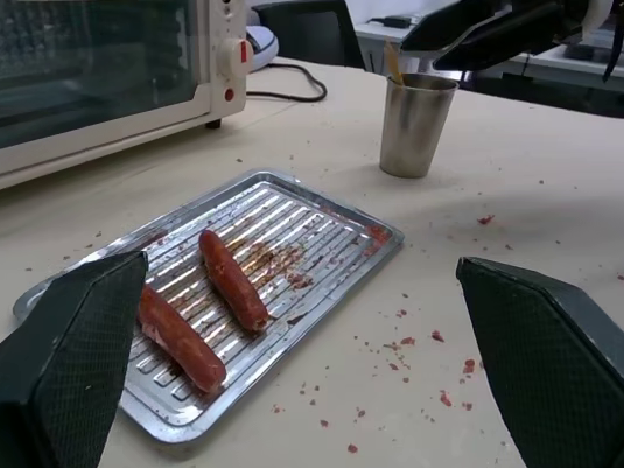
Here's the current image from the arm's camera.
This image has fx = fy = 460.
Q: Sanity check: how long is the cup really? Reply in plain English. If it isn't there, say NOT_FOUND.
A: It measures roughly 99 mm.
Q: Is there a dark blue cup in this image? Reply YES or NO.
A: NO
